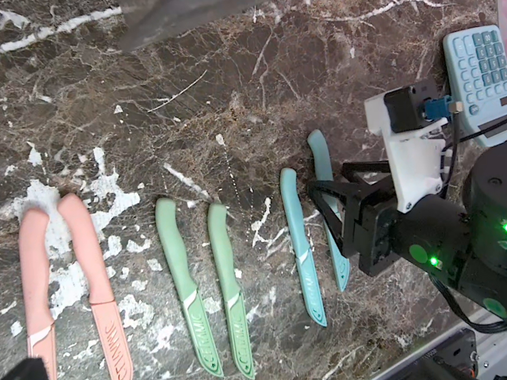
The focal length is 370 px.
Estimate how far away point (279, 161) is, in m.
0.379
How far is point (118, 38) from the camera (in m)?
0.304
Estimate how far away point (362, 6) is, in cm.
42.3
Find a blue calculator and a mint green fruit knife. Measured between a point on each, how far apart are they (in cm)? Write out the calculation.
Blue calculator: pixel (477, 64), depth ≈ 49.6 cm
Mint green fruit knife: pixel (217, 212), depth ≈ 33.8 cm
Gap across the image ≈ 38.1 cm
Depth gap = 49.6 - 33.8 = 15.8 cm
Straight-line distance = √(gap across the image² + depth gap²) = √(38.1² + 15.8²) = 41.2 cm
